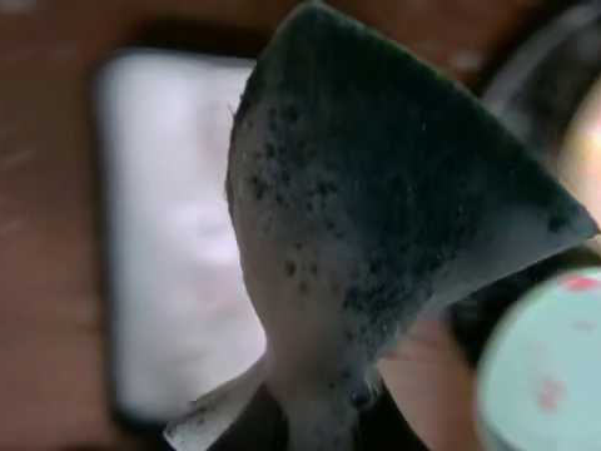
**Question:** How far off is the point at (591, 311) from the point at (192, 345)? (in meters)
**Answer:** approx. 0.313 meters

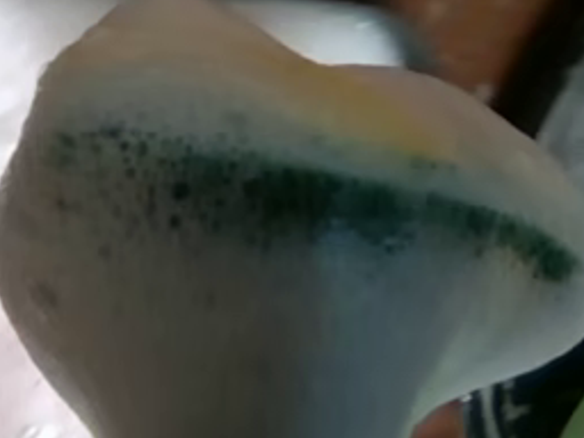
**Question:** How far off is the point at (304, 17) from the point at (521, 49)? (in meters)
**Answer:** approx. 0.089 meters

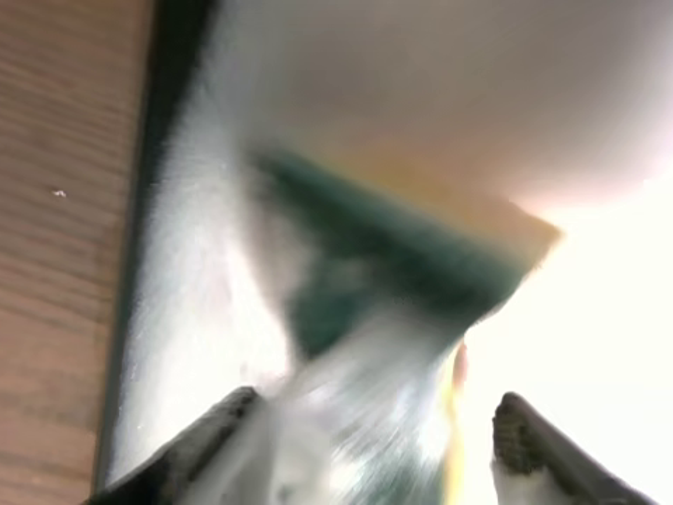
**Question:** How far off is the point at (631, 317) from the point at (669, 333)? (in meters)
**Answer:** approx. 0.016 meters

